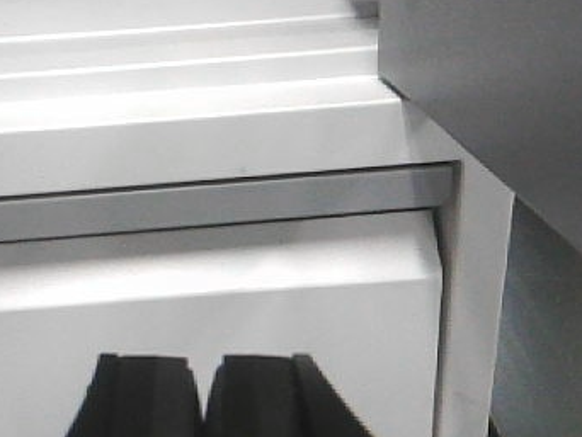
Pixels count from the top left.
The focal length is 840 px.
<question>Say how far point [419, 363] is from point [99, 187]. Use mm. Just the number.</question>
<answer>141</answer>
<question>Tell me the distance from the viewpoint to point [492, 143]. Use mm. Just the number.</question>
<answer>226</answer>
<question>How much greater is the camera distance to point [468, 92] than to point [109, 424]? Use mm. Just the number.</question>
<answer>140</answer>
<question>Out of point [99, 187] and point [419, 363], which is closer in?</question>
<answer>point [99, 187]</answer>
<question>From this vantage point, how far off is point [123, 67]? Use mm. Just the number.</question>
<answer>300</answer>
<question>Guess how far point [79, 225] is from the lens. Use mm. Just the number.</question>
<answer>283</answer>
